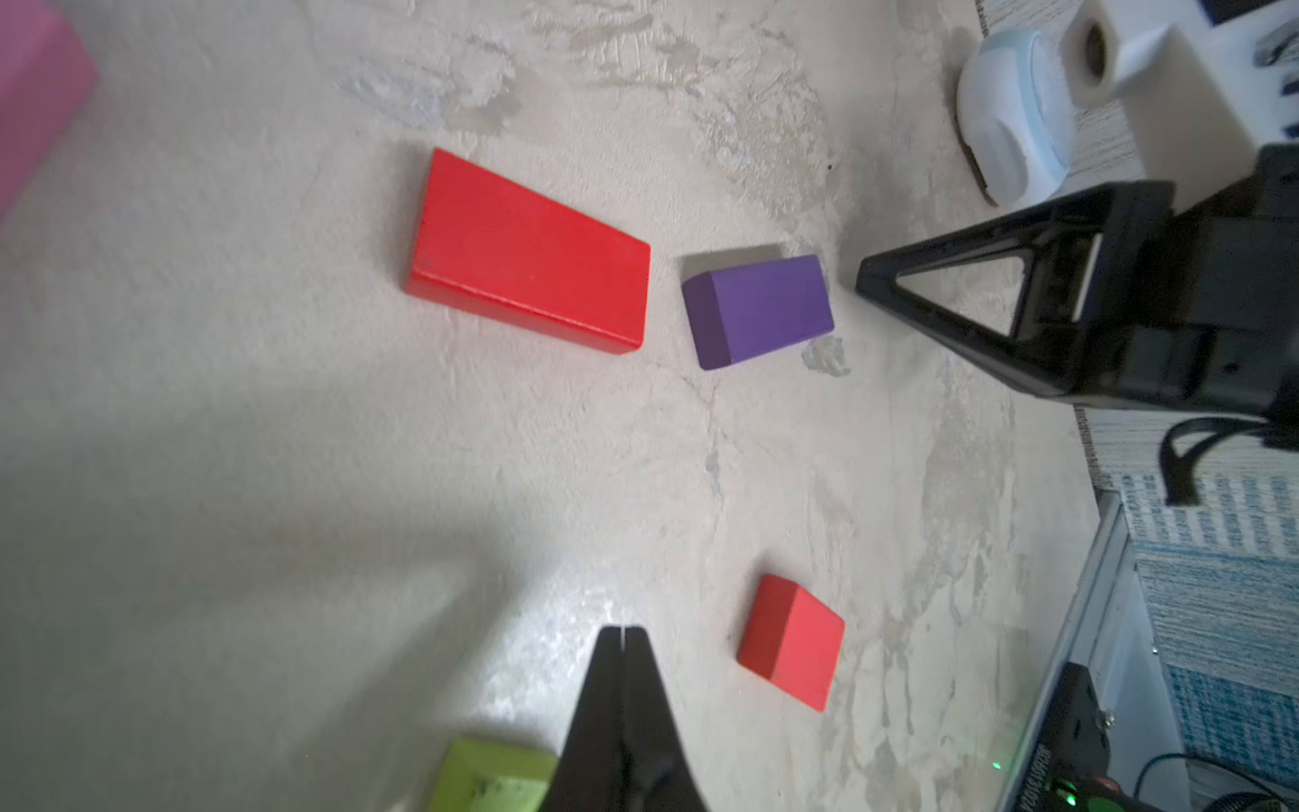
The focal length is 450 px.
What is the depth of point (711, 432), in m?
0.154
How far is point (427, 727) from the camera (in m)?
0.096
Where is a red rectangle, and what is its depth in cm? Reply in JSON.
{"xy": [526, 252], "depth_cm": 10.5}
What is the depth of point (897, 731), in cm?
20.0
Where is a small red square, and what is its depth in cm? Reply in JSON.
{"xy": [790, 643], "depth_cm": 14.7}
